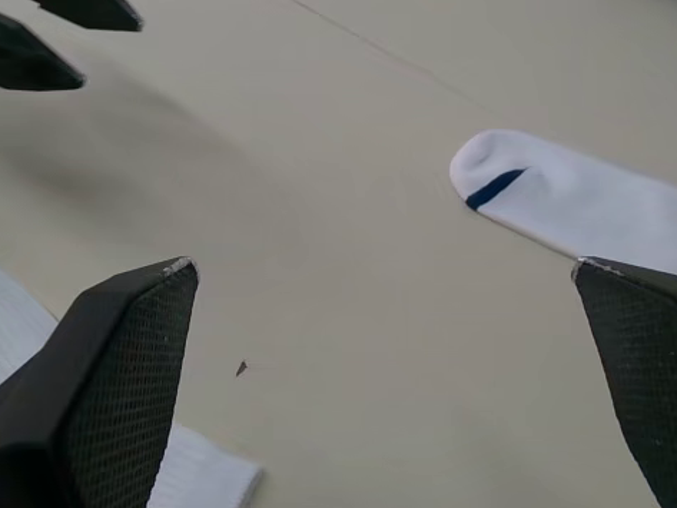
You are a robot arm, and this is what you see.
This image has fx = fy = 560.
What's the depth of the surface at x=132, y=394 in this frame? 7.3 centimetres or so.
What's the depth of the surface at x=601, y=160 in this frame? 34.1 centimetres or so.
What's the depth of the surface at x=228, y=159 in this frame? 32.4 centimetres or so.
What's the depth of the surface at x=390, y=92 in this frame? 37.8 centimetres or so.
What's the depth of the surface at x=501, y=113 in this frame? 37.2 centimetres or so.
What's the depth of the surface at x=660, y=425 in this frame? 7.8 centimetres or so.
